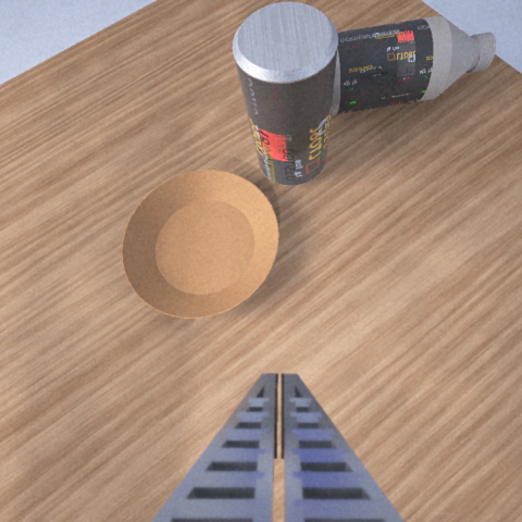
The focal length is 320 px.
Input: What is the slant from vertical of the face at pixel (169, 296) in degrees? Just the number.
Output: 55
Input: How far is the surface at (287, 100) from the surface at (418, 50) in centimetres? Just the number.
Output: 14
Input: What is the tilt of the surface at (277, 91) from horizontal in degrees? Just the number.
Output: 90
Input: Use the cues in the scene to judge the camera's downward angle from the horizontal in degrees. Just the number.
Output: 70
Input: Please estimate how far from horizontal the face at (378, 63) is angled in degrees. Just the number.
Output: 41
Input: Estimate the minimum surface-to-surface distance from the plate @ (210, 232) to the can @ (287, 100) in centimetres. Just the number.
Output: 2
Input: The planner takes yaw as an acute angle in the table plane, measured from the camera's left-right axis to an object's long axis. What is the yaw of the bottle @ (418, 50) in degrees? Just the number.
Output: 6
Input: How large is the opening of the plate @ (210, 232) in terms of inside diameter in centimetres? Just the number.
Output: 13
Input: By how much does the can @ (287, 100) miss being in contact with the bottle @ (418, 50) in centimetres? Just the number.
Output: 1
